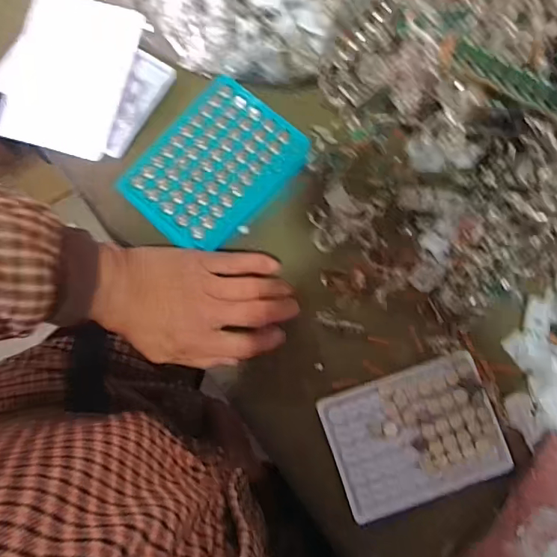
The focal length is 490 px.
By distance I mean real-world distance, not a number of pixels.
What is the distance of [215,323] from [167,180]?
0.122 meters

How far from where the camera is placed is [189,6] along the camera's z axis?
1.346ft

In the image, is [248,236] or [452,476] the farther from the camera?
[248,236]

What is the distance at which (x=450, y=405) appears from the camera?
0.383 m

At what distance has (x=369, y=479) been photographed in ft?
1.251

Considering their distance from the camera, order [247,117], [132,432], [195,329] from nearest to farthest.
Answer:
[132,432] < [195,329] < [247,117]

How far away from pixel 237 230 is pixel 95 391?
0.209 meters

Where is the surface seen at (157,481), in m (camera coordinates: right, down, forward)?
(-0.071, 0.120, 0.291)

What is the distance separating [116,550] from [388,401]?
23.9cm

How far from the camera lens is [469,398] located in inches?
15.09

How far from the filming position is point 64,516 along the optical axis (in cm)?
21.1

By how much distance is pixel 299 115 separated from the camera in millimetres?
445

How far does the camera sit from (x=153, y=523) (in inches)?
9.19

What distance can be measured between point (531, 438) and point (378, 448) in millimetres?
118

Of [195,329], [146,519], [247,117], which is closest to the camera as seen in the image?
[146,519]

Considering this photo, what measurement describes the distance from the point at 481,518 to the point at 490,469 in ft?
0.126

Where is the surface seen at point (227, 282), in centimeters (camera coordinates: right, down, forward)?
(-3.8, 0.3, 36.9)

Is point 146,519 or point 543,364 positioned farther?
point 543,364

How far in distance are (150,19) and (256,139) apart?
0.144 m

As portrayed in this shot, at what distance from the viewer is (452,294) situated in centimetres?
38.8

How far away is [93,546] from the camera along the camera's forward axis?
0.198 meters

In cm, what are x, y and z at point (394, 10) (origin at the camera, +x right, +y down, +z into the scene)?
(9.2, -21.1, 39.0)

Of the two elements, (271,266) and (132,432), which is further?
(271,266)
